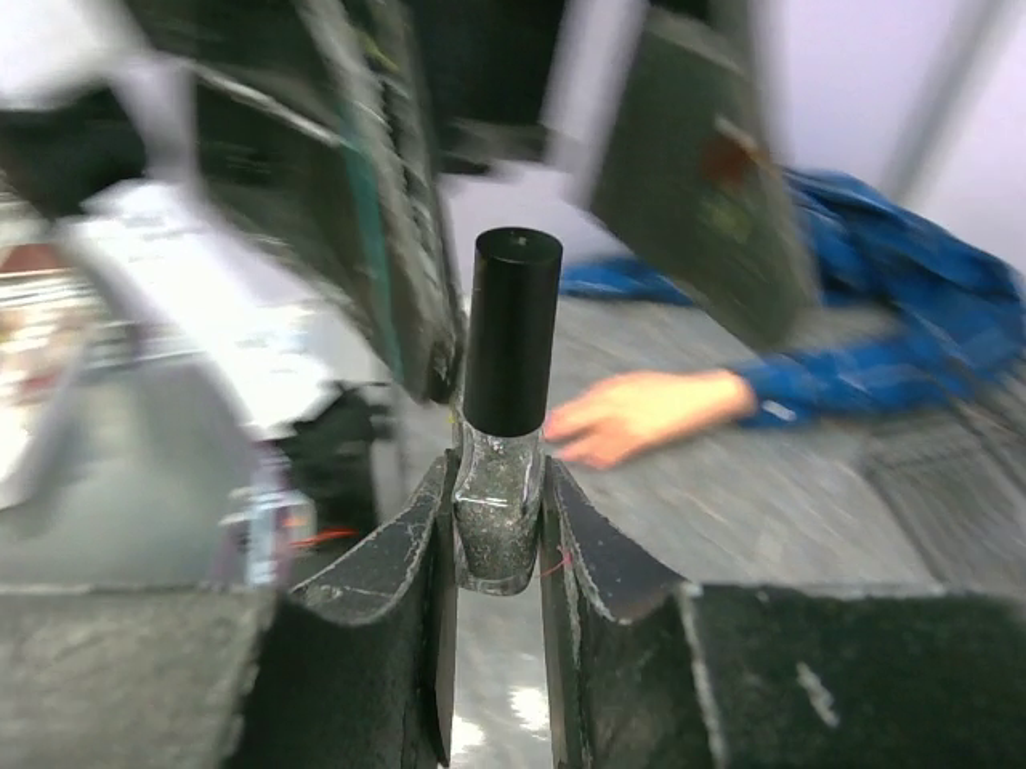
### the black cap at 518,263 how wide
0.6 in.

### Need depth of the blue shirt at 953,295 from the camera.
25.6 in.

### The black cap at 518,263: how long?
1.5 in.

